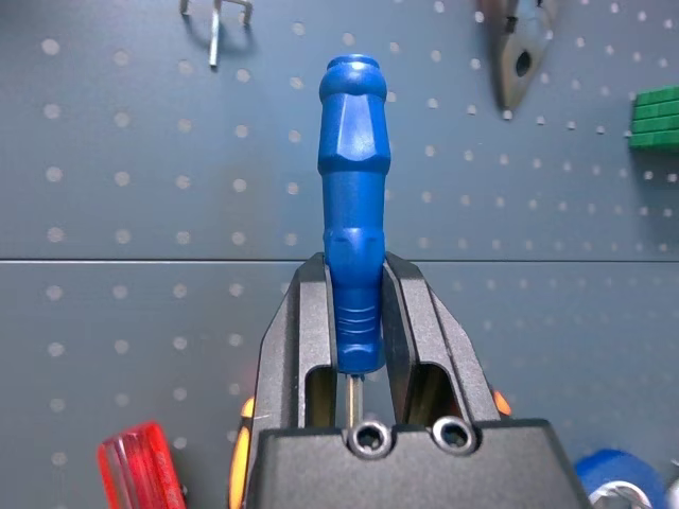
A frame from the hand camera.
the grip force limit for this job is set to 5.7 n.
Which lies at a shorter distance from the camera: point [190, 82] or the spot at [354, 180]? The closer one is the spot at [354, 180].
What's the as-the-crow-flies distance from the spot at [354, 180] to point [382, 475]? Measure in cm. Close to 10.9 cm.
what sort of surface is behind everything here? a grey metal pegboard
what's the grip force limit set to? the grip force limit is set to 5.7 n.
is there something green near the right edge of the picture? yes, there's a green ridged object by the right edge.
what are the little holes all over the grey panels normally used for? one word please hanging
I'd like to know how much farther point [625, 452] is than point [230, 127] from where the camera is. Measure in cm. I'd say 10.7 cm.
